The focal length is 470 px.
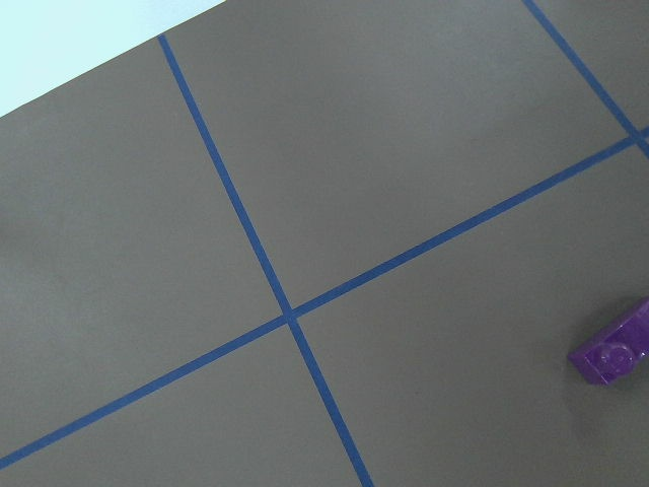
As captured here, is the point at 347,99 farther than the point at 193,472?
Yes

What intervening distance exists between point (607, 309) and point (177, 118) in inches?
19.86

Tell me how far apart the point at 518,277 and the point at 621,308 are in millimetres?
95

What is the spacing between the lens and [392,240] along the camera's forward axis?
0.488 metres

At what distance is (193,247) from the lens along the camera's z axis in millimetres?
516

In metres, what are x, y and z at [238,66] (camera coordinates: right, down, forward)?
(-0.104, -0.217, 0.570)

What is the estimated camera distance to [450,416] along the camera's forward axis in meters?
0.438

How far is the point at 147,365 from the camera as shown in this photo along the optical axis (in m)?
0.488

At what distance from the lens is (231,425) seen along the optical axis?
46.2cm

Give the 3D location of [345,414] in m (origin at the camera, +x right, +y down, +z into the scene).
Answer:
(0.019, 0.161, 0.451)

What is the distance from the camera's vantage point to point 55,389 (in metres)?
0.494

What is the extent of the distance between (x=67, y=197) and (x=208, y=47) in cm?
24.8

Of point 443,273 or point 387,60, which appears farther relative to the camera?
point 387,60

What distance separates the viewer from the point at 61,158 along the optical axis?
22.39 inches

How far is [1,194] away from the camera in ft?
1.859

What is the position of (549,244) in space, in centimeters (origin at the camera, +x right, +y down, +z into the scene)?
(22.2, -0.2, 46.6)

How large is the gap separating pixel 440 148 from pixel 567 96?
0.146 metres

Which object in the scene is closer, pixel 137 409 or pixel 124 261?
pixel 137 409

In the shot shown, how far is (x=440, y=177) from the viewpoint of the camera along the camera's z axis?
0.500m

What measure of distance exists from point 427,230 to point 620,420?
242 mm

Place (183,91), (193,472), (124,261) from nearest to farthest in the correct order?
(193,472) < (124,261) < (183,91)

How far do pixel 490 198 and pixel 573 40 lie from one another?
21.1 cm

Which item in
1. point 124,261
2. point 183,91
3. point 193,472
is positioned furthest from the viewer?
point 183,91
